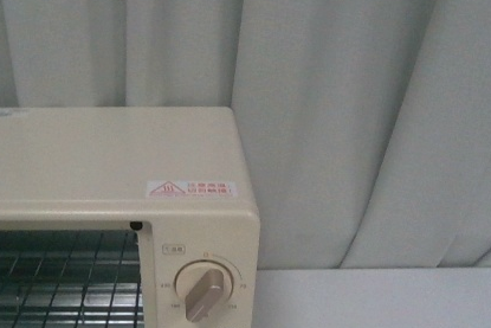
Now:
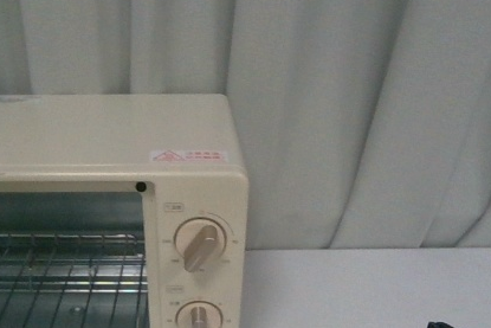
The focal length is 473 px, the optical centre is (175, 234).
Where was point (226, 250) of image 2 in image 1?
[233, 295]
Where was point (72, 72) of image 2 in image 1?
[62, 83]
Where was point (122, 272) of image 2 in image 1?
[114, 302]
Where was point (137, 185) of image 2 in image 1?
[132, 223]
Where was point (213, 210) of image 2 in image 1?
[218, 252]
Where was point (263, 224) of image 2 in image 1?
[270, 243]
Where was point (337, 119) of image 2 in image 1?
[353, 133]
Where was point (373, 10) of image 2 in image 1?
[395, 14]
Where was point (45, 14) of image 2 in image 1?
[31, 19]
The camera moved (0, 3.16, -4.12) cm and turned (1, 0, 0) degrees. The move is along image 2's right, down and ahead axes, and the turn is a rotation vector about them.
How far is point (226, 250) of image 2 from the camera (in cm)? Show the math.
Same point in image 1: (233, 295)
Lens distortion: small
Corrected for the turn = (233, 295) rotated by (-1, 0, 0) degrees = (233, 303)
Shift in y = 303 − 250 = 53 px
Pixels from centre = 303 − 234 = 69 px
Depth = (focal length × move down − pixels from centre × move ahead) / shift = (473 × 3.16 − 69 × (-4.12)) / 53 = (1494.68 − (-284.28)) / 53 = 1778.96 / 53 = 33.6 cm
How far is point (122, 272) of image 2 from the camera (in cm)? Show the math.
Same point in image 1: (114, 302)
Lens distortion: small
Corrected for the turn = (114, 302) rotated by (-1, 0, 0) degrees = (114, 310)
Shift in y = 310 − 272 = 38 px
Pixels from centre = 310 − 234 = 76 px
Depth = (focal length × move down − pixels from centre × move ahead) / shift = (473 × 3.16 − 76 × (-4.12)) / 38 = (1494.68 − (-313.12)) / 38 = 1807.8 / 38 = 47.6 cm
